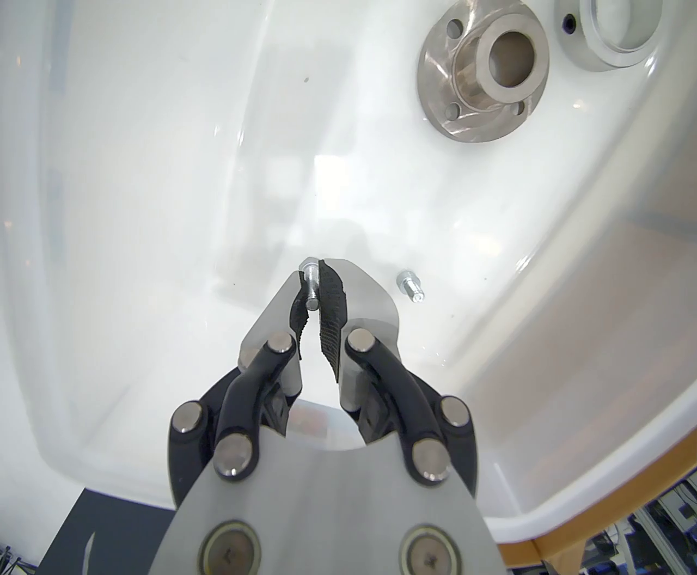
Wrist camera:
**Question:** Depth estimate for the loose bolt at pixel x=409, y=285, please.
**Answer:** roughly 0.150 m

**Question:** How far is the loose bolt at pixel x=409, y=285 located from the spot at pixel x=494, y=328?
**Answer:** roughly 0.074 m

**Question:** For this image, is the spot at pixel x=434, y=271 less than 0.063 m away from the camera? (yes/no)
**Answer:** no

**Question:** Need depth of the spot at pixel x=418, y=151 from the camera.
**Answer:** roughly 0.124 m

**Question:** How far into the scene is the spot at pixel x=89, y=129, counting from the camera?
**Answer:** roughly 0.115 m

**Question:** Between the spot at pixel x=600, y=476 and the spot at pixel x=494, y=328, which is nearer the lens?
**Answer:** the spot at pixel x=600, y=476

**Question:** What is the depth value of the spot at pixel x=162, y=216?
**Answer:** roughly 0.135 m

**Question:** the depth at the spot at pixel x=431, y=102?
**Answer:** roughly 0.107 m

